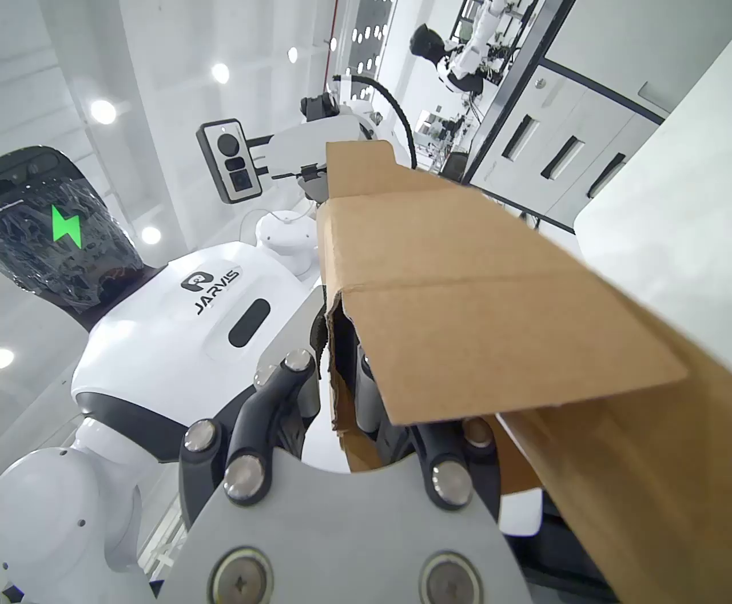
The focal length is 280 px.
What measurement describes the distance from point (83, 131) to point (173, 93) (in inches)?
42.16

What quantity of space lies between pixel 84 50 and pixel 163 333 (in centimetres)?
328.4

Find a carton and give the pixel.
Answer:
[457,297]

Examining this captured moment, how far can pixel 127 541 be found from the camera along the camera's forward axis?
243 millimetres

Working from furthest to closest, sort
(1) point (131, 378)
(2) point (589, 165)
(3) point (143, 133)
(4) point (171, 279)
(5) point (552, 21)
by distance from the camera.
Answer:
(3) point (143, 133) > (2) point (589, 165) > (5) point (552, 21) > (4) point (171, 279) > (1) point (131, 378)

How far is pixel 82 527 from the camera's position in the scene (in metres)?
0.204

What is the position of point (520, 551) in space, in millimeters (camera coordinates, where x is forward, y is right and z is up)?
(563, 380, -569)

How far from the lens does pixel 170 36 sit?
101.17 inches

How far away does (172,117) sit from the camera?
296.7 cm

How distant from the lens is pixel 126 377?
266 mm

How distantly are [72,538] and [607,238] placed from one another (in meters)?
0.769

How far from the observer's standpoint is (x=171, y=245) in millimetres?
3554

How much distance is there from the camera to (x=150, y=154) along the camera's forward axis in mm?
2875

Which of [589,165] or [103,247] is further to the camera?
[589,165]

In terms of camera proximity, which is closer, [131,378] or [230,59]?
[131,378]

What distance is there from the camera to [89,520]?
0.690ft

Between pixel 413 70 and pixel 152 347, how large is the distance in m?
8.198

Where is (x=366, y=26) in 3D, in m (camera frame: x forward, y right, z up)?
(5.850, 0.375, 6.127)
